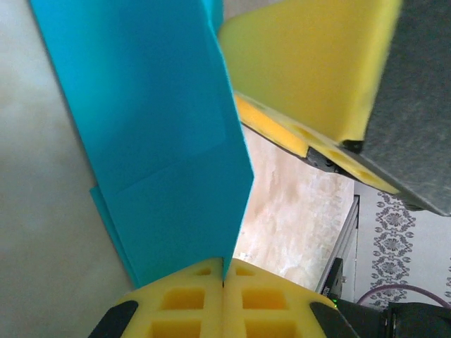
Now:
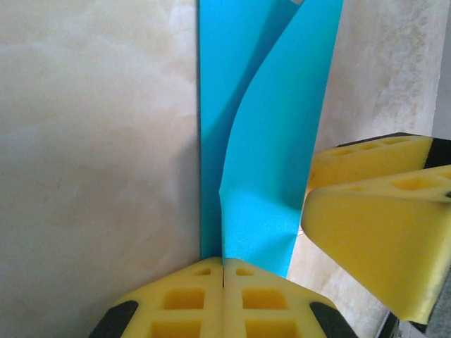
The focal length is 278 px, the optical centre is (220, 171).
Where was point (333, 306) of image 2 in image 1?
on the gripper
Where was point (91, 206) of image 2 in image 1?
out of view
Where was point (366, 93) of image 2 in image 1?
hidden
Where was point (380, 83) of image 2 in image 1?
hidden
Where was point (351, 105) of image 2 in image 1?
hidden
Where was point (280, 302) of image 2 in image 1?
on the gripper
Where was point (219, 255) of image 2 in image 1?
on the gripper
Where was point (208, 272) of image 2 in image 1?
on the gripper
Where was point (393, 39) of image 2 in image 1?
out of view
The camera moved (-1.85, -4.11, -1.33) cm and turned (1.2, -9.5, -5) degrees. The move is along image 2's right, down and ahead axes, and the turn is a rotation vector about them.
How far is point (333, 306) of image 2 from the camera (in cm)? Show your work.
Match in image 1: it moves with the camera, so can't triangulate
Depth: about 6.3 cm
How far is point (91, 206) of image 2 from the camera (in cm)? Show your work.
Match in image 1: out of view, so can't triangulate
Depth: about 6.3 cm
